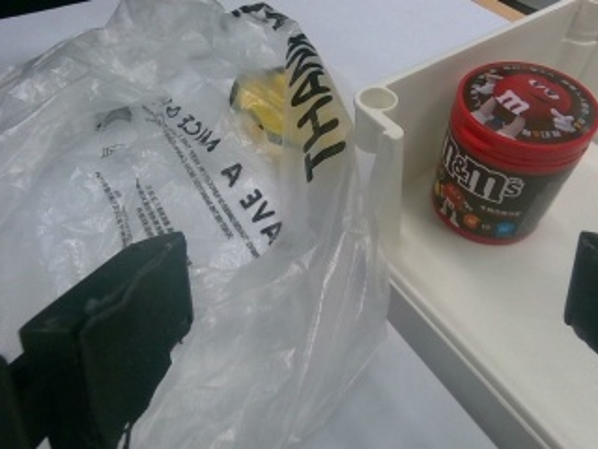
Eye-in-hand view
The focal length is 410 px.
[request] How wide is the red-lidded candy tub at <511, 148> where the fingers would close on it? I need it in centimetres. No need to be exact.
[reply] 6cm
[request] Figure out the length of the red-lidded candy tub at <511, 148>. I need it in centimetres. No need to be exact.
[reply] 9cm
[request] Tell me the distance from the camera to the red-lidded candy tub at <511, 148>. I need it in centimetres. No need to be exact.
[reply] 17cm
